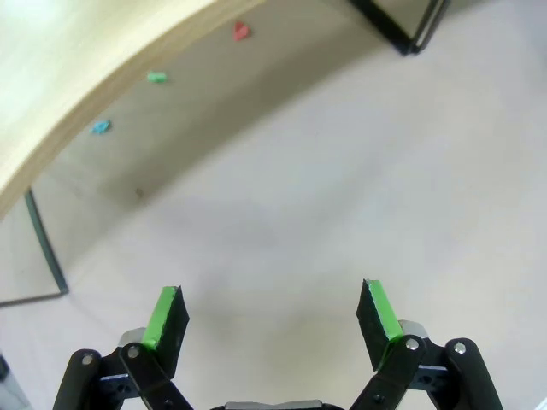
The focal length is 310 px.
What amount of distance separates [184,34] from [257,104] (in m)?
0.158

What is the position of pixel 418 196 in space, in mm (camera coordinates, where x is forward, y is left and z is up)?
(234, -117, 11)

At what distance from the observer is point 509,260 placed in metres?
0.221

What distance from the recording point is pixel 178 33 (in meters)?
0.096

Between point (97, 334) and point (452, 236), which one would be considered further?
point (97, 334)

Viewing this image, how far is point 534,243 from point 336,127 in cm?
22.1

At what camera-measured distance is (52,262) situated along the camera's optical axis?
0.861ft

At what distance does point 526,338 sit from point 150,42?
36.5 centimetres

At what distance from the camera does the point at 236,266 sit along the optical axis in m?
0.244

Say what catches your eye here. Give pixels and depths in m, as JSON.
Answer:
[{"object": "bare table", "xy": [341, 187], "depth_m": 0.241}]

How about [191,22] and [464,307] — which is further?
[464,307]

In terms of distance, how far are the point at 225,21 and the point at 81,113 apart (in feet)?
0.214

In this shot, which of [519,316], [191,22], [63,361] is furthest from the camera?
[63,361]

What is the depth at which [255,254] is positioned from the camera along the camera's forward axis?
0.244 meters

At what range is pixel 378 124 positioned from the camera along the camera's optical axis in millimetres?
242

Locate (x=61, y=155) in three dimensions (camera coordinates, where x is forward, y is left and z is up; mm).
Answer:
(271, 225, 58)

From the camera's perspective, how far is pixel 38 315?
0.857 feet

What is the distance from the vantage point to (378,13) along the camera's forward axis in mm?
249
